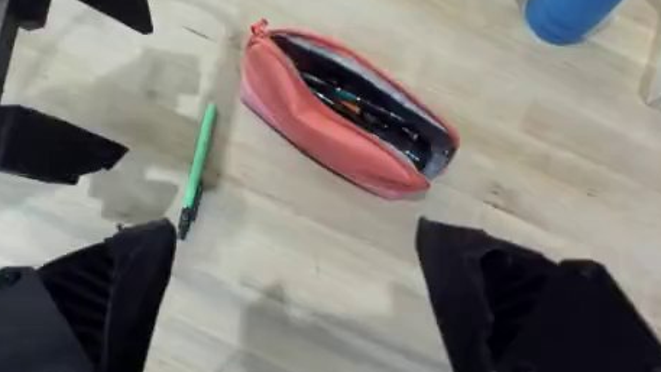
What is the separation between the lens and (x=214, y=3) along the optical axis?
22.90 inches

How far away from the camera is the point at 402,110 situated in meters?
0.501

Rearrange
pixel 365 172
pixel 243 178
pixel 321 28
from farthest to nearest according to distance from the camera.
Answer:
1. pixel 321 28
2. pixel 243 178
3. pixel 365 172

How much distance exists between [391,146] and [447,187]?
0.382ft

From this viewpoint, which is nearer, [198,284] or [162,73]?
[198,284]

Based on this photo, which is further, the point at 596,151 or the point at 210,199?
the point at 596,151

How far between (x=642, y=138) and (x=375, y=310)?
35.6 centimetres

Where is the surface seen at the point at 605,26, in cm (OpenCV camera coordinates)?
(31.4, -18.3, 63.4)

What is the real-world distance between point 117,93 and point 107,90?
0.011 m

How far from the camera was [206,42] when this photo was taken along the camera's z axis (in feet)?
1.875

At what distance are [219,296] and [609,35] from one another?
0.526 meters

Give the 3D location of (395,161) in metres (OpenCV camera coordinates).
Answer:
(0.058, -0.022, 0.483)

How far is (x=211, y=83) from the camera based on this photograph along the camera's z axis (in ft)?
1.847

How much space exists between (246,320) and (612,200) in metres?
0.410

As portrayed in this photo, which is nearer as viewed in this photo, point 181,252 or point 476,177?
point 181,252

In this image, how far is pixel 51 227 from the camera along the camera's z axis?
1.681ft

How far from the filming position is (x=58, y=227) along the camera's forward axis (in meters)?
0.513

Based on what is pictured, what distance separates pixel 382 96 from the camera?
497 mm

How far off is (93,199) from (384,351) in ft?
1.086

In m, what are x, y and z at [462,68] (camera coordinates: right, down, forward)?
(0.145, -0.130, 0.602)

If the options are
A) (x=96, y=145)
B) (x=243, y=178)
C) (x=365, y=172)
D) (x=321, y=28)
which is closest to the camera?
(x=96, y=145)

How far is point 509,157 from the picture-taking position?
1.927 ft

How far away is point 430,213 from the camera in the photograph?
1.849 feet
